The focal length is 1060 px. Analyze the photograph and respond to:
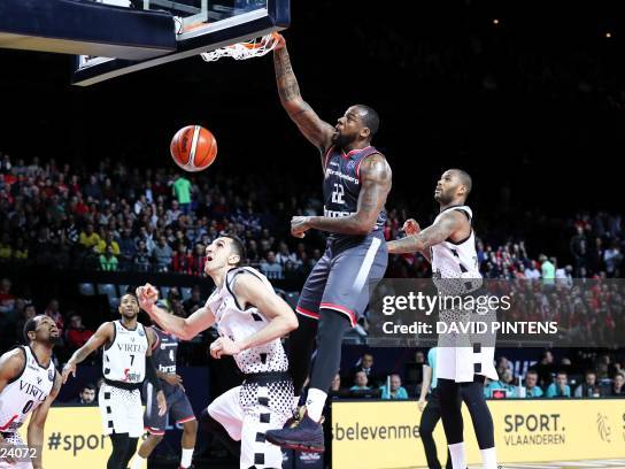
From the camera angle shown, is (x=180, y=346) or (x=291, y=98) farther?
(x=180, y=346)

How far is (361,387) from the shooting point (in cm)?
1579

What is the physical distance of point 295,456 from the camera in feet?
46.1

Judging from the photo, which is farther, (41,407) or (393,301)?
(393,301)

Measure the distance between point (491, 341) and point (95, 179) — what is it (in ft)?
45.6

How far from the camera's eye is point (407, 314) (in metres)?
20.2

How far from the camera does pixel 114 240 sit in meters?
18.2

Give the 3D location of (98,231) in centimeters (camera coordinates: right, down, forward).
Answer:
(-371, -5, 1832)

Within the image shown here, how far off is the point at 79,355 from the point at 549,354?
10.1m

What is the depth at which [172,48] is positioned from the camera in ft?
23.3

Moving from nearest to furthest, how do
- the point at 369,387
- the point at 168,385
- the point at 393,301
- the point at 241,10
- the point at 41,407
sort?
1. the point at 241,10
2. the point at 41,407
3. the point at 168,385
4. the point at 369,387
5. the point at 393,301

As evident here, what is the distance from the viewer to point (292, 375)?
21.4 ft

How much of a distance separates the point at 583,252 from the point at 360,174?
836 inches

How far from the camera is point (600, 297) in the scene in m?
22.9

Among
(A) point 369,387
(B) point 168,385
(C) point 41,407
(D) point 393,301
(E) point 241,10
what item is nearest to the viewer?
(E) point 241,10

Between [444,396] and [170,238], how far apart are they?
1177cm

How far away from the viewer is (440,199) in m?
8.05

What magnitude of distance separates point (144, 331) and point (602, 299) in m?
13.1

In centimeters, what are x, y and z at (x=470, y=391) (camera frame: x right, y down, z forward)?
(117, 116, 785)

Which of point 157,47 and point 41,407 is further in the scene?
point 41,407

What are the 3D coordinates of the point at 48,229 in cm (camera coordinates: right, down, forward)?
(-440, -9, 1764)

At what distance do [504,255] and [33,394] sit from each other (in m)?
16.3

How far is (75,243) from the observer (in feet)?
58.0
